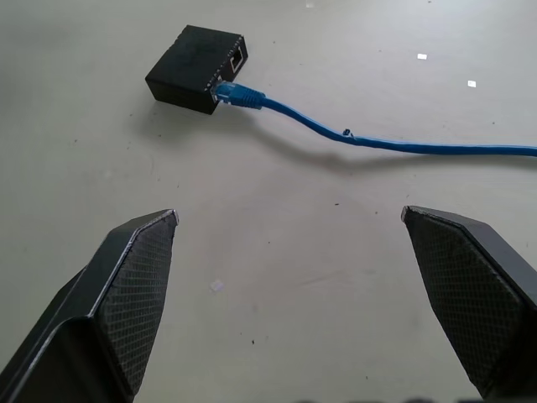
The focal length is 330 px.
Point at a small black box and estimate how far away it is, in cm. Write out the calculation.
Location: (205, 56)
Endpoints: (173, 103), (220, 31)
Apparent span = sqrt((220 - 173)**2 + (103 - 31)**2) = 86 px
True span ~ 5.6 cm
Depth = focal length * true span / apparent span = 330 * 5.6 / 86 = 21.5 cm
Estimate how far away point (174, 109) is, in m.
0.215
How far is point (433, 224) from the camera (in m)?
0.086
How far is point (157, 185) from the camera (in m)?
0.190
